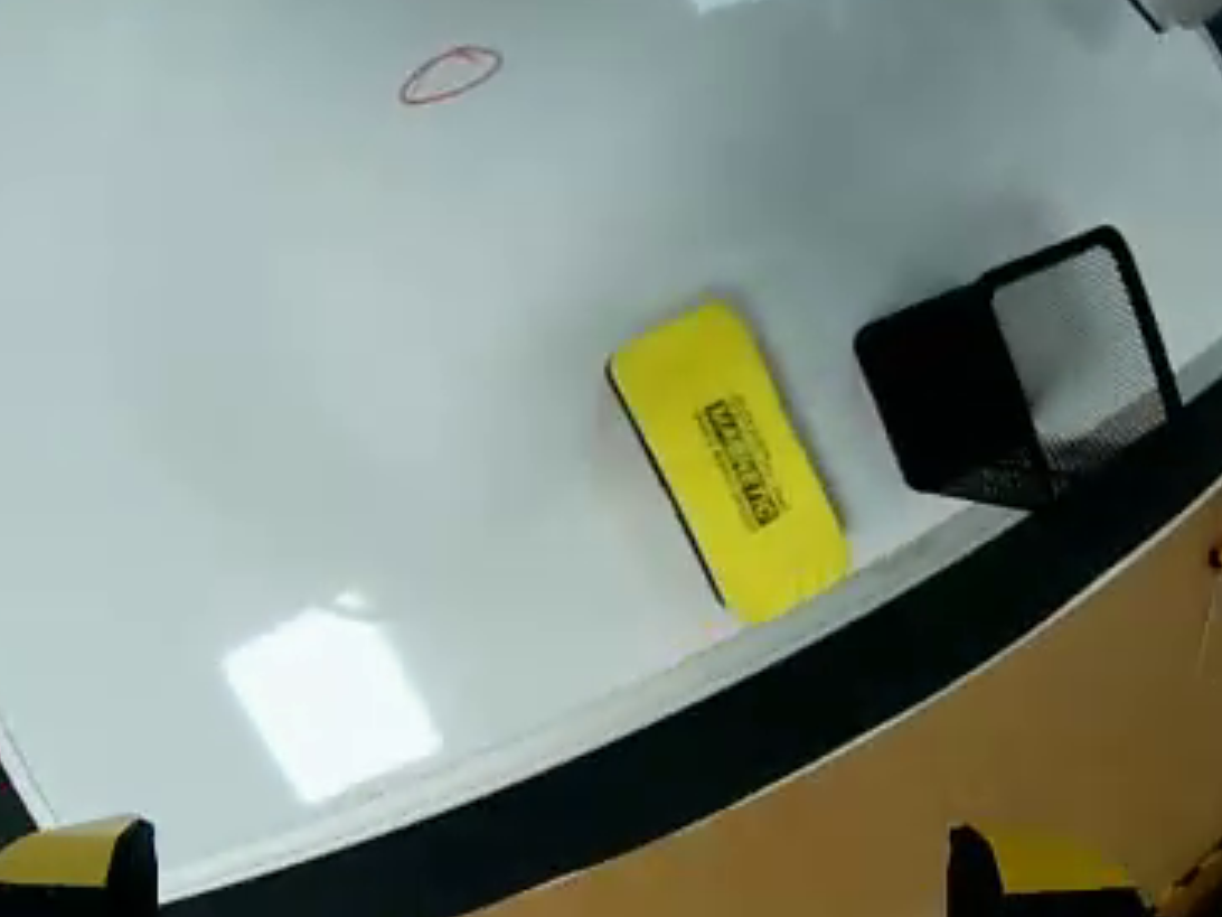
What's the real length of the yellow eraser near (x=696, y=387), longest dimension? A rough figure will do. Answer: Around 11 cm, longest side.
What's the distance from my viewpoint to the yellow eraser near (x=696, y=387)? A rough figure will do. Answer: I'd say 24 cm.
